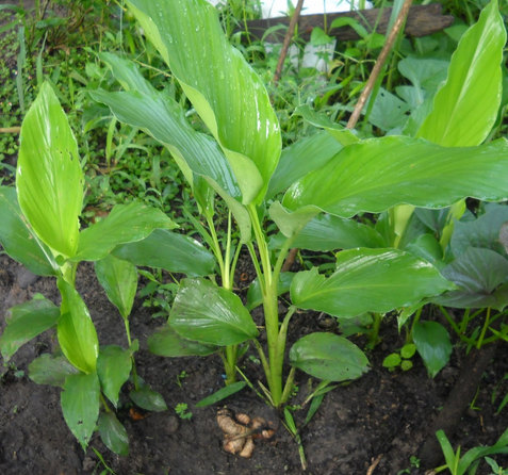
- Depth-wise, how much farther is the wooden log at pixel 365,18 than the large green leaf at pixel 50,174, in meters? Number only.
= 0.95
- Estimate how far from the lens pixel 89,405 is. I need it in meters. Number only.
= 1.57
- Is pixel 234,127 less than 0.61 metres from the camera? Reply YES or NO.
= NO.
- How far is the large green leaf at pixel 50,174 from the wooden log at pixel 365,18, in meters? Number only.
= 1.31
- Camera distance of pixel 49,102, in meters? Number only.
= 1.55
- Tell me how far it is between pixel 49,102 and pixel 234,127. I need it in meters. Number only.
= 0.35
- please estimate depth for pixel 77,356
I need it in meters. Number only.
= 1.63
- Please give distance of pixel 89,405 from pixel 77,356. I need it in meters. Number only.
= 0.11
